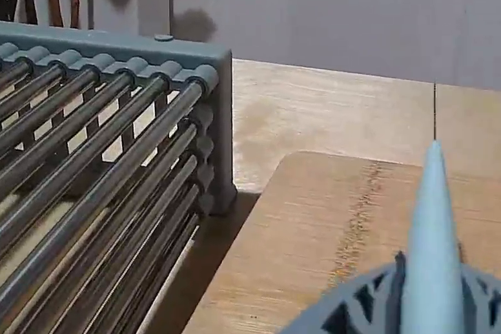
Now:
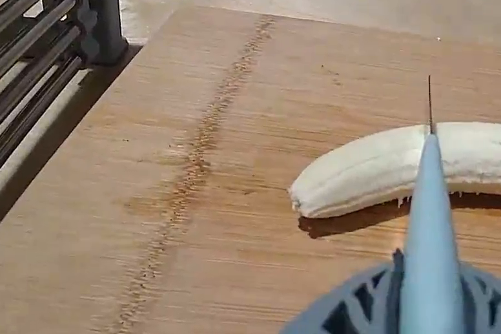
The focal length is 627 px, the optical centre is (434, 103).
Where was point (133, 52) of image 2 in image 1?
[246, 204]
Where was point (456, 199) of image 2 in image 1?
out of view
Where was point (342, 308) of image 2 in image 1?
on the gripper
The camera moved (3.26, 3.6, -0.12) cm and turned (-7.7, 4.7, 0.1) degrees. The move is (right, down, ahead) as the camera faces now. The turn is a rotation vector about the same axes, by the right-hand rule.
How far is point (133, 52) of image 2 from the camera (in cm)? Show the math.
Same point in image 1: (246, 204)
Lens distortion: too large to triangulate
Depth ~ 33.5 cm
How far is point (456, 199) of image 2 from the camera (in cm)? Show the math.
Same point in image 1: out of view, so can't triangulate
Depth ~ 24.4 cm
